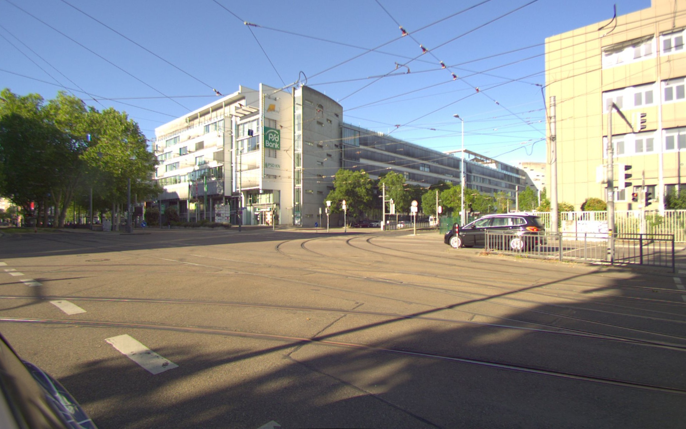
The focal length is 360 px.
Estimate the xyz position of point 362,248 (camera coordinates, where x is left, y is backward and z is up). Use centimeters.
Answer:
(-139, -2017, -191)

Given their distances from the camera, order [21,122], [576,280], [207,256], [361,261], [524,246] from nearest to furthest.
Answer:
1. [576,280]
2. [361,261]
3. [524,246]
4. [207,256]
5. [21,122]

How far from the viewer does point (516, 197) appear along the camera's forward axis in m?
54.1

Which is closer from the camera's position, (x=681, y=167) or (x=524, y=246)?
(x=524, y=246)

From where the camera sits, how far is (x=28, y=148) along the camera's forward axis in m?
55.7

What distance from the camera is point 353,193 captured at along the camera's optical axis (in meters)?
64.1

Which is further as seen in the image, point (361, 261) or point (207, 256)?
point (207, 256)

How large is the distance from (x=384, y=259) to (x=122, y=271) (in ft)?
30.7

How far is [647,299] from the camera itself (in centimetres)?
680

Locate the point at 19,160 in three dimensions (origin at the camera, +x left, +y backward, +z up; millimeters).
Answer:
(47913, -53663, 7763)

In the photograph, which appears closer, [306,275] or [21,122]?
[306,275]

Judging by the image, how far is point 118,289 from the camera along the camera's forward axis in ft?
27.4

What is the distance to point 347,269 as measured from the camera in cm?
1162

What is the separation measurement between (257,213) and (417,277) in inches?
2413

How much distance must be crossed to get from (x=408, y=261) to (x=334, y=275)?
4.10m

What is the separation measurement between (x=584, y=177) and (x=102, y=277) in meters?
44.1

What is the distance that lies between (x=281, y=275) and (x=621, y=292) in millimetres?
8132

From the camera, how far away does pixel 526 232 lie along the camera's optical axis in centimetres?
1268

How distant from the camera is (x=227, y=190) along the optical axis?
244 feet

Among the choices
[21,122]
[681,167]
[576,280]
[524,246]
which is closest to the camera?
[576,280]

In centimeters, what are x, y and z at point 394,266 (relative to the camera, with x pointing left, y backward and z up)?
(-195, -1227, -176)

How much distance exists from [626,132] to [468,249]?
32.8 m

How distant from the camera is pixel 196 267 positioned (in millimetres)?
12650
